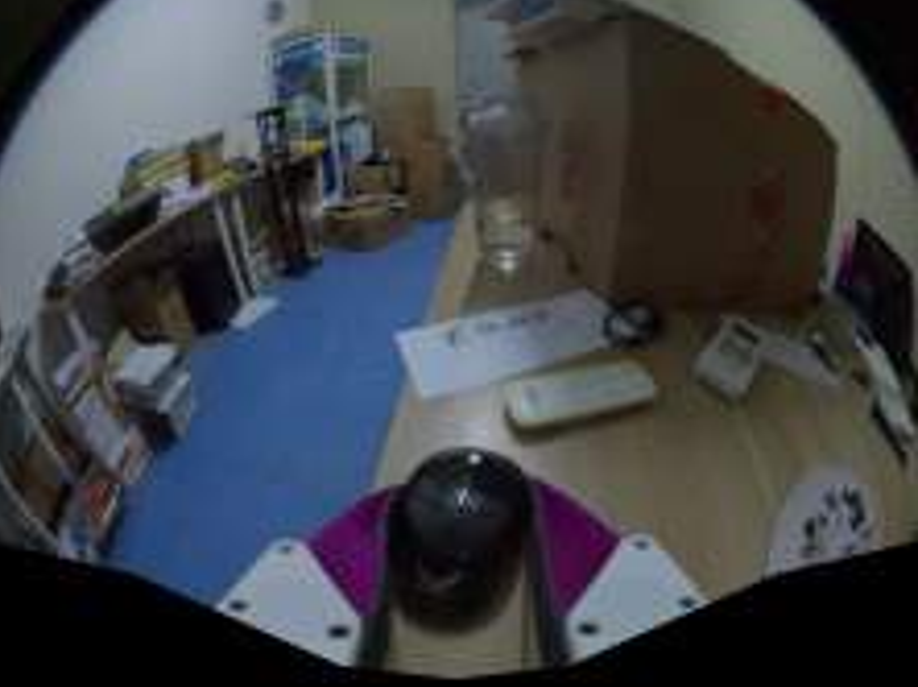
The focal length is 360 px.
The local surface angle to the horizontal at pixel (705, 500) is 0 degrees.
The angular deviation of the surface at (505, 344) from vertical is 89 degrees.
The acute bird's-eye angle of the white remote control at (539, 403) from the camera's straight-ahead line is 81 degrees.
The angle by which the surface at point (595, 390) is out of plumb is 87 degrees.
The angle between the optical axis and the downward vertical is 53 degrees.
